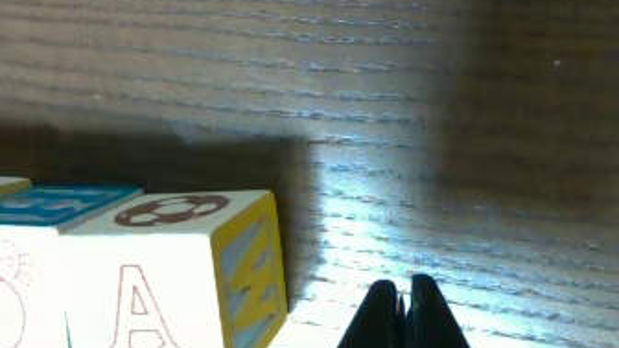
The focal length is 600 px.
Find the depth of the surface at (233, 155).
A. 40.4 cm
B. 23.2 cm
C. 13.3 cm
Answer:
C. 13.3 cm
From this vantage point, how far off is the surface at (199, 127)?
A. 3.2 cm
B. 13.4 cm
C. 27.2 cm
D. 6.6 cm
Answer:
B. 13.4 cm
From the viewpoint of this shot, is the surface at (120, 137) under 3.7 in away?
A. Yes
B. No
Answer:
B. No
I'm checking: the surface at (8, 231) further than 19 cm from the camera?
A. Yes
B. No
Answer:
B. No
